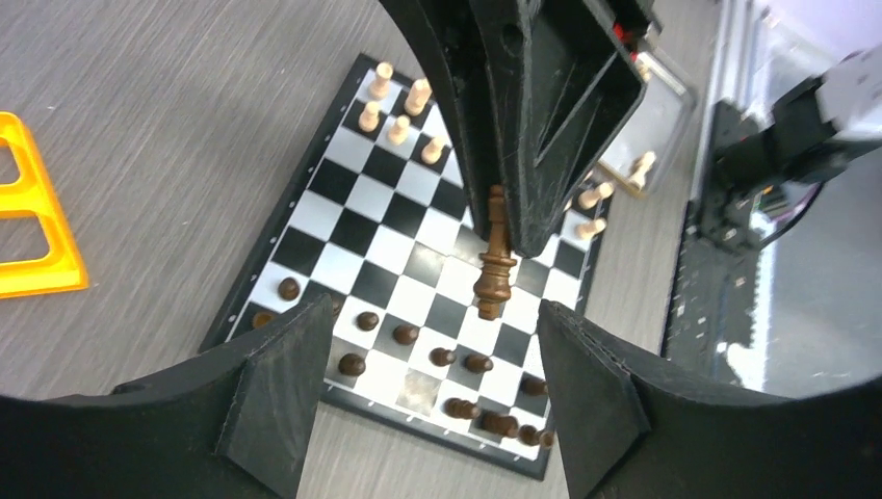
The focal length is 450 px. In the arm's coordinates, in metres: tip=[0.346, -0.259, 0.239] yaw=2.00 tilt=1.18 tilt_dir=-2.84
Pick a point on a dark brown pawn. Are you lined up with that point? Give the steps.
Dark brown pawn: pixel (351, 366)
Going straight down, the gripper lands at: (356, 350)
Offset right in the image ≈ -0.005 m
Offset up in the image ≈ -0.012 m
Image right, in the arm's axes = (cos(yaw), sin(yaw)) = (cos(2.00), sin(2.00)) = (-0.416, 0.909)
Image up, in the arm's axes = (-sin(yaw), cos(yaw)) = (-0.909, -0.416)
Move = offset right × image right + offset up × image up = -0.005 × (-0.416, 0.909) + (-0.012) × (-0.909, -0.416) = (0.013, 0.000) m
Target = tip + move = (0.346, -0.259) + (0.013, 0.000) = (0.359, -0.259) m
Length of the move = √(0.013² + 0.000²) = 0.013 m
Lined up (within 0.02 m)? 0.013 < 0.02, so yes
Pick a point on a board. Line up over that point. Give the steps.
Board: pixel (368, 236)
Going straight down, the gripper lands at: (356, 350)
Offset right in the image ≈ 0.005 m
Offset up in the image ≈ 0.090 m
Image right, in the arm's axes = (cos(yaw), sin(yaw)) = (cos(2.00), sin(2.00)) = (-0.416, 0.909)
Image up, in the arm's axes = (-sin(yaw), cos(yaw)) = (-0.909, -0.416)
Move = offset right × image right + offset up × image up = 0.005 × (-0.416, 0.909) + 0.090 × (-0.909, -0.416) = (-0.084, -0.033) m
Target = tip + move = (0.346, -0.259) + (-0.084, -0.033) = (0.262, -0.292) m
Length of the move = √((-0.084)² + (-0.033)²) = 0.090 m
Already lined up (within 0.02 m)? 0.090 ≥ 0.02, so no
